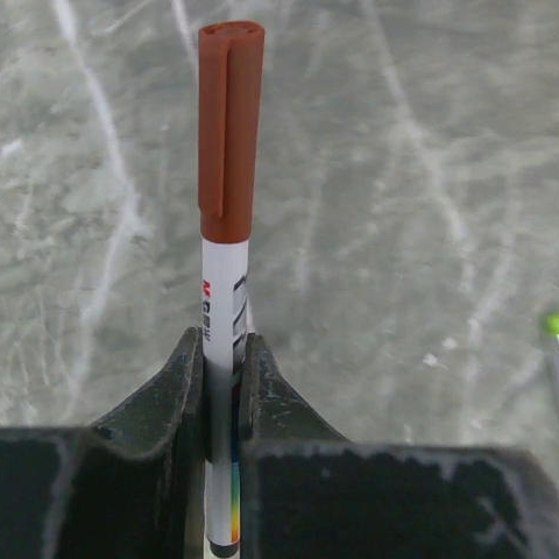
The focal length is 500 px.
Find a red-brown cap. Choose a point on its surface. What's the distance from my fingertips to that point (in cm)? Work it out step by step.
Where the fingertips would meet: at (233, 341), depth ≈ 14.9 cm
Red-brown cap: at (232, 40), depth ≈ 8.8 cm
Forward = object depth − fingertip depth = 8.8 − 14.9 = -6.1 cm
Right of the fingertips ≈ 0.2 cm
Down from the fingertips ≈ -6.0 cm
Distance = √(forward² + right² + down²) = √((-6.1)² + 0.2² + (-6.0)²) = 8.6 cm
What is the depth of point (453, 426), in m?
0.207
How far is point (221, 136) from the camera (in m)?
0.094
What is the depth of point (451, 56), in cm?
19.7
